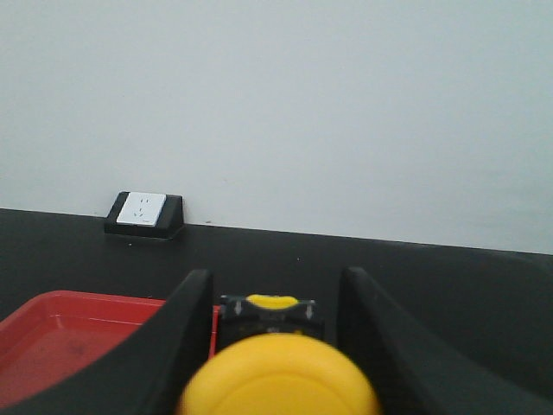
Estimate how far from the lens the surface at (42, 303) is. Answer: 62.9 cm
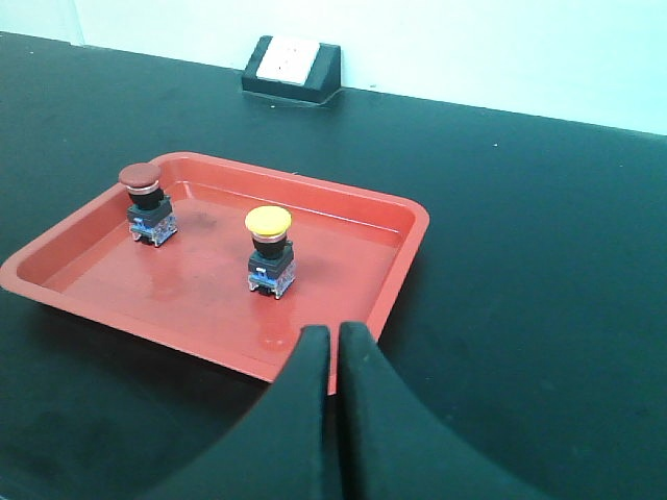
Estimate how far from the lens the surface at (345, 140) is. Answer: 72.9 cm
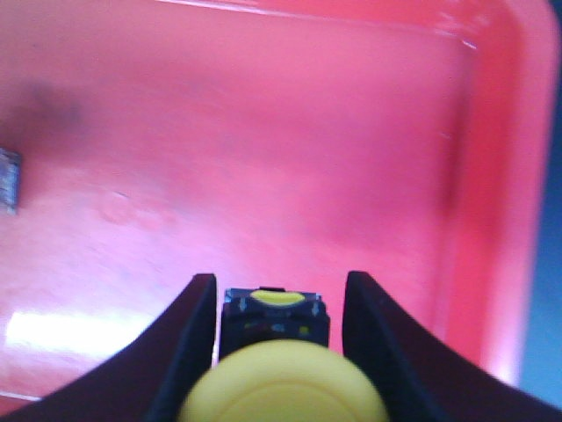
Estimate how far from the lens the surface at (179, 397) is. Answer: 6.4 cm
